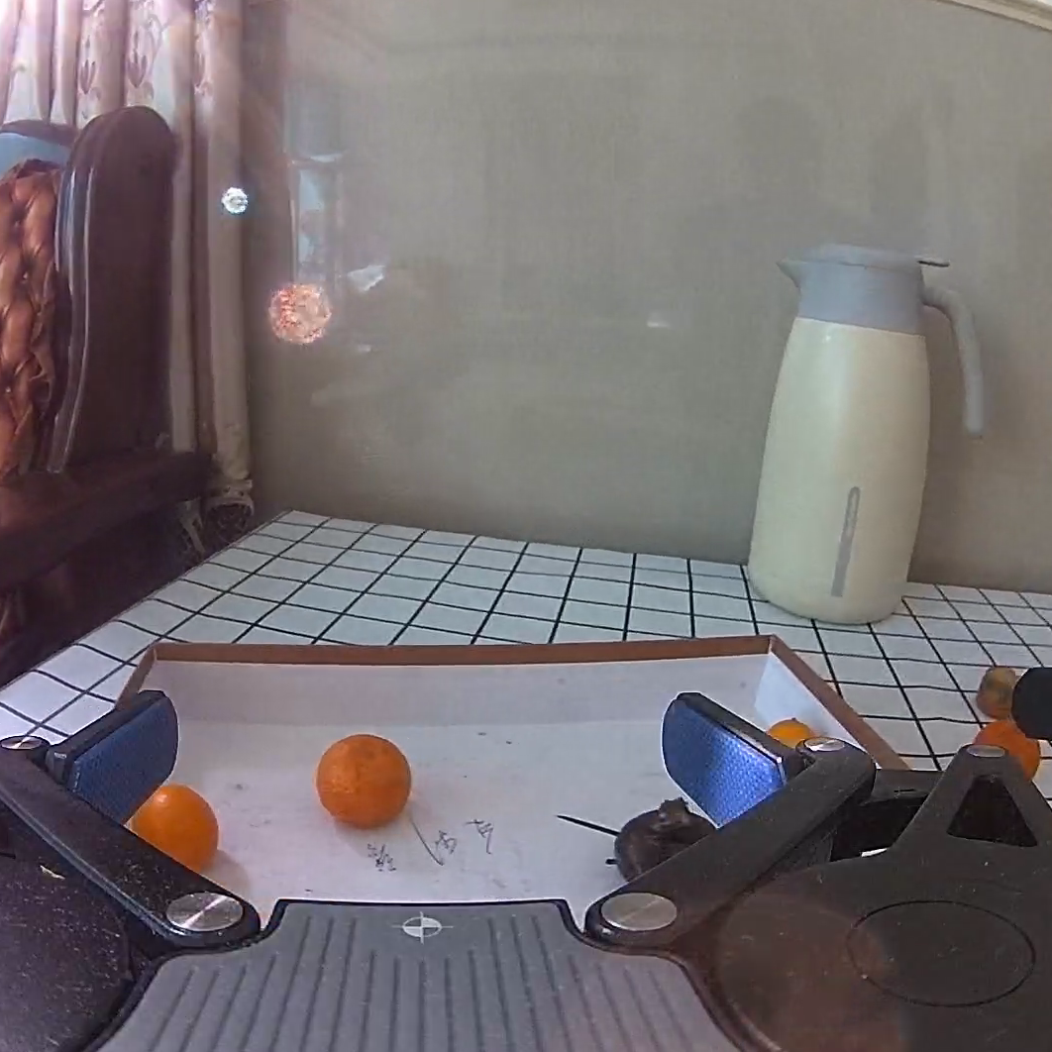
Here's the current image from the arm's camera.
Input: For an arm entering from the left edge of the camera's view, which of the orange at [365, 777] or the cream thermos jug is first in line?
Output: the orange
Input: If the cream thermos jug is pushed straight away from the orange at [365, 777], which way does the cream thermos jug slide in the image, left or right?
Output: right
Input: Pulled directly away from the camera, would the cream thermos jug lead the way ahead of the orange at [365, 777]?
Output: yes
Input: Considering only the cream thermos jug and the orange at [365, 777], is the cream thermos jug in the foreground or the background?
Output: the background
